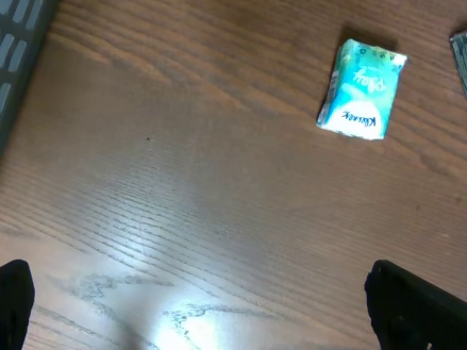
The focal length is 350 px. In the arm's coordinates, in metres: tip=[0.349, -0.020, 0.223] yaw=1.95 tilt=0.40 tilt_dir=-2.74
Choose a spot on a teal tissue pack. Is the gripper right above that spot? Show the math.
Teal tissue pack: pixel (365, 79)
Spot straight below the gripper: (198, 180)
Error right in the image ≈ 0.136 m
Error up in the image ≈ 0.090 m
Image right, in the arm's axes = (cos(yaw), sin(yaw)) = (cos(1.95), sin(1.95)) = (-0.370, 0.929)
Image up, in the arm's axes = (-sin(yaw), cos(yaw)) = (-0.929, -0.370)
Move = error right × image right + error up × image up = 0.136 × (-0.370, 0.929) + 0.090 × (-0.929, -0.370) = (-0.134, 0.093) m
Goal = tip + move = (0.349, -0.020) + (-0.134, 0.093) = (0.215, 0.073) m
Distance to move = √((-0.134)² + 0.093²) = 0.163 m
Lined up (within 0.02 m)? 0.163 ≥ 0.02, so no
